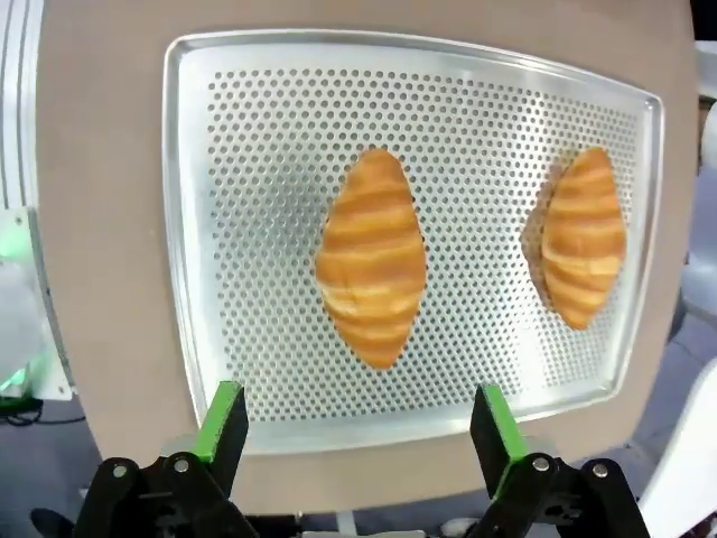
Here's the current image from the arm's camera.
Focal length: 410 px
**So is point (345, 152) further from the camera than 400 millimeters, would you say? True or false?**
False.

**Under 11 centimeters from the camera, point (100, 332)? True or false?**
False.

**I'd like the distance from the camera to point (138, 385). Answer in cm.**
28.3 centimeters.

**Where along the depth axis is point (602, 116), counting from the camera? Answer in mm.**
279 millimeters.

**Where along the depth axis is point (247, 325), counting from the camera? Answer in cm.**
28.1 centimeters.

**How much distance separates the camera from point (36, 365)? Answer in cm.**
38.2 centimeters.

